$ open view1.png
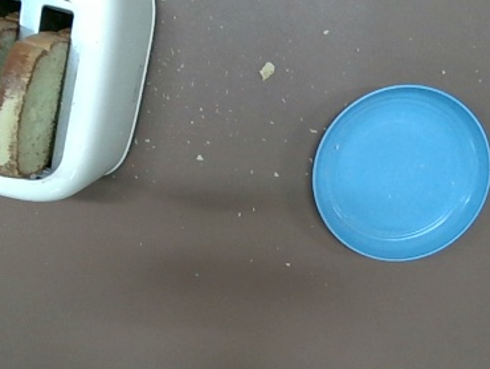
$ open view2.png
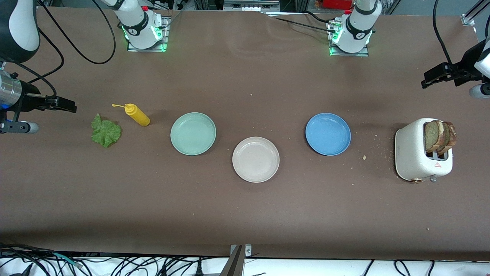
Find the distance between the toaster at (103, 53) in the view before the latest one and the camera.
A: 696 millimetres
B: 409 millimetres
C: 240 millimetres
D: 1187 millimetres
B
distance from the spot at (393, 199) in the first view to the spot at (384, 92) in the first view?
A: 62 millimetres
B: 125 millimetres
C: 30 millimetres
B
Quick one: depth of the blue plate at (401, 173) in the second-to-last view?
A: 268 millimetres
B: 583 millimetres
B
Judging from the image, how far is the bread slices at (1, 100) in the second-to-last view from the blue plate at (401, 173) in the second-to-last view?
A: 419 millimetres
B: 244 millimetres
A
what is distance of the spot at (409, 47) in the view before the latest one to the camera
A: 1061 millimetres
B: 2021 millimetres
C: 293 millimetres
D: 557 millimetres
D
